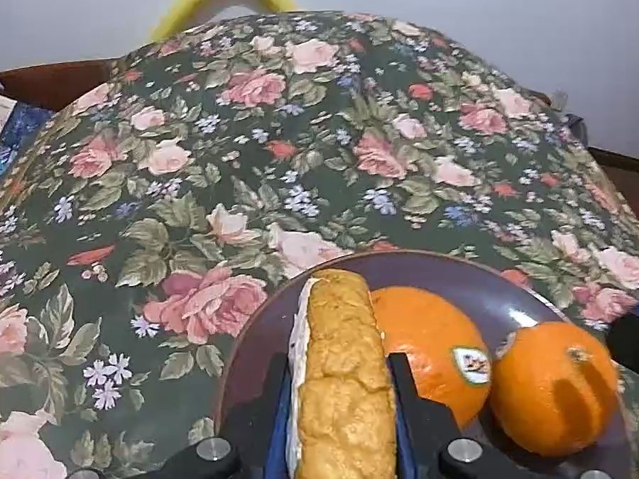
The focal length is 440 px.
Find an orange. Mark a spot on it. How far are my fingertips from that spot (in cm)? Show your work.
Where the fingertips would meet: pixel (341, 371), depth ≈ 13.1 cm
Orange: pixel (445, 348), depth ≈ 14.6 cm
Ahead = object depth − fingertip depth = 14.6 − 13.1 = 1.5 cm
Right of the fingertips ≈ 3.6 cm
Down from the fingertips ≈ -0.3 cm
Distance = √(ahead² + right² + down²) = √(1.5² + 3.6² + (-0.3)²) = 3.9 cm
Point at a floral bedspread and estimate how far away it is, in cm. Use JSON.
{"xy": [74, 323], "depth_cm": 17.2}
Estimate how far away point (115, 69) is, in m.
0.540
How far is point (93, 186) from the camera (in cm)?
30.0
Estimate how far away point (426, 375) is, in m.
0.140
